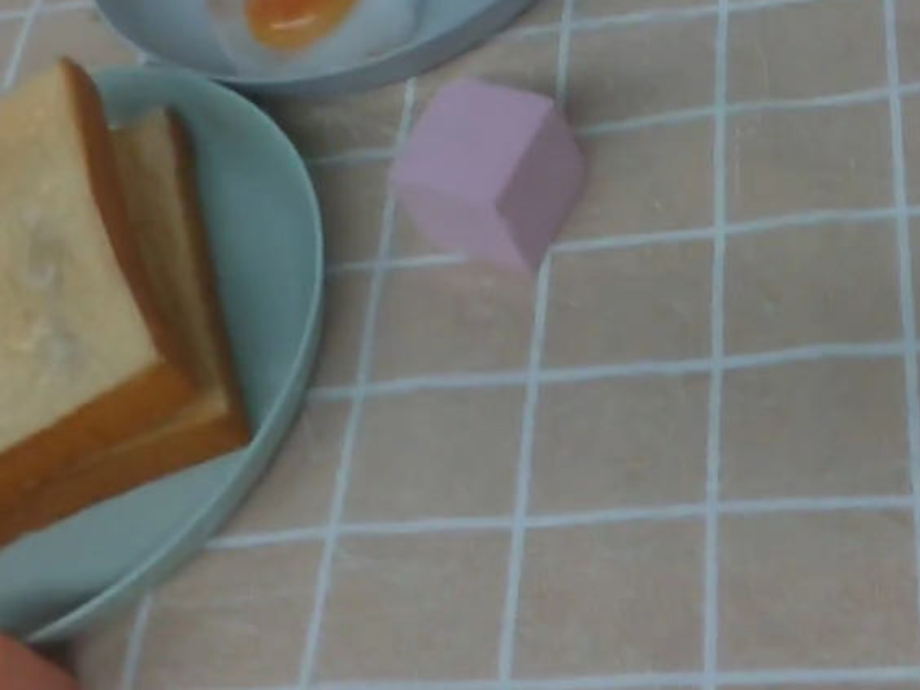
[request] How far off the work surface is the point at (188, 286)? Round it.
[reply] It's 2cm up.
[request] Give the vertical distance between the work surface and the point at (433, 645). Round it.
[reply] Its height is 0cm.
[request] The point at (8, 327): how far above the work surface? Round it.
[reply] Its height is 5cm.
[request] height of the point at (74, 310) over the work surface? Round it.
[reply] It's 5cm up.
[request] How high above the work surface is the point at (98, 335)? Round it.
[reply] It's 5cm up.
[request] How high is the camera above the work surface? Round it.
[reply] It's 32cm up.
